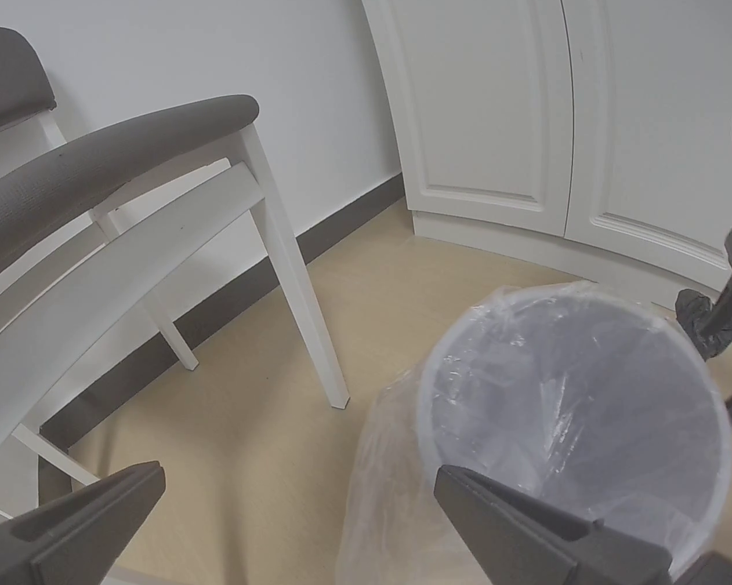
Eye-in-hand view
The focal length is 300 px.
Under 80 centimetres from the camera, the surface at 369,336? yes
Measure how far the surface at 42,476 and the surface at 506,138 are from each other. ~111.8 centimetres
What's the distance from my viewpoint to the surface at 280,534? ~30.6 centimetres
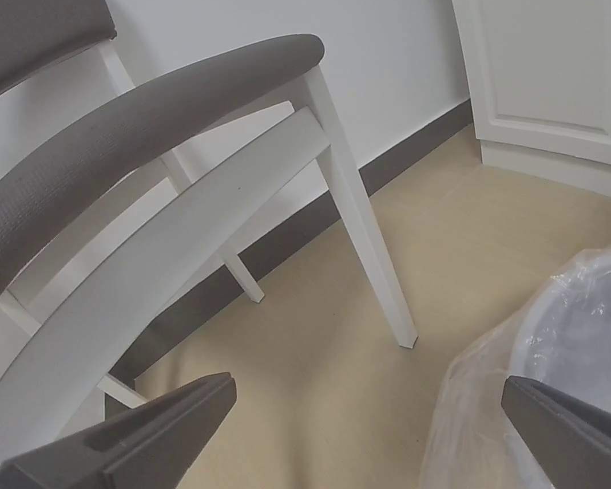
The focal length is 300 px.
Under 40 centimetres from the camera, the surface at 370,103? no
Measure how far the surface at 193,27 and the surface at 158,377 are from each other. ~73.9 centimetres
What's the distance from my viewpoint to the surface at 365,31? ~64.1 centimetres
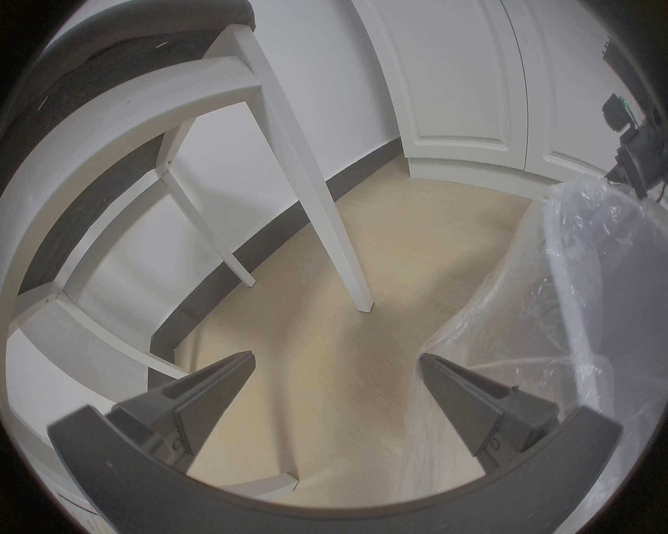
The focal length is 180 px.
Under 42 centimetres from the camera, the surface at 409,376? yes
Measure how far the surface at 482,257 and the surface at 409,376 are from each other. ~28.1 centimetres
What's the distance from my viewpoint to the surface at 482,257? ~30.8 centimetres
